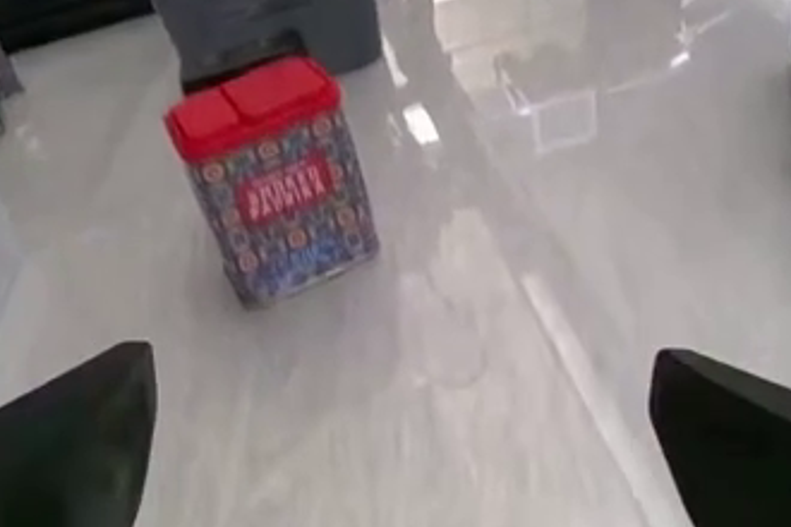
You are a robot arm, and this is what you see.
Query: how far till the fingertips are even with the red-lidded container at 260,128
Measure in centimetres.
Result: 19.9cm
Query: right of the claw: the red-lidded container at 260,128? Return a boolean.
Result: false
